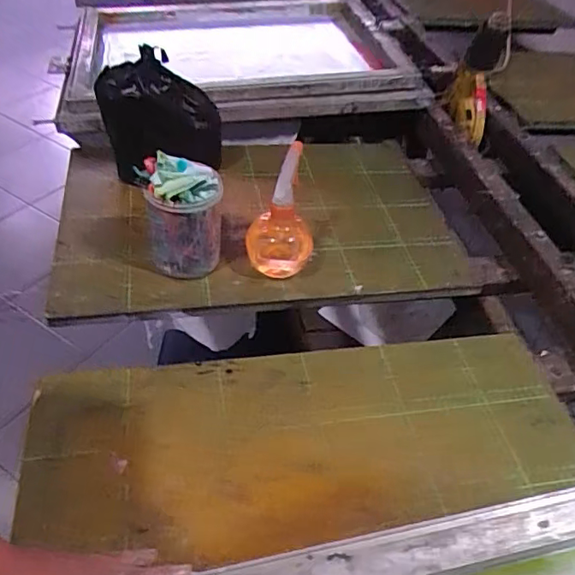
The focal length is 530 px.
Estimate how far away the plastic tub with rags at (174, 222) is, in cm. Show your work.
Edge pixels: (160, 151), (183, 278)
Actual size ≈ 16.8 cm
Size in the image = √((183 − 160)² + (278 − 151)²) = 129 px
Depth = focal length × actual size / size in the image = 530 × 16.8 / 129 = 69.0 cm
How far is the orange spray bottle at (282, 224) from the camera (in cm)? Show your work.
Edge pixels: (289, 147), (302, 269)
Actual size ≈ 16.5 cm
Size in the image = √((302 − 289)² + (269 − 147)²) = 123 px
Depth = focal length × actual size / size in the image = 530 × 16.5 / 123 = 71.1 cm
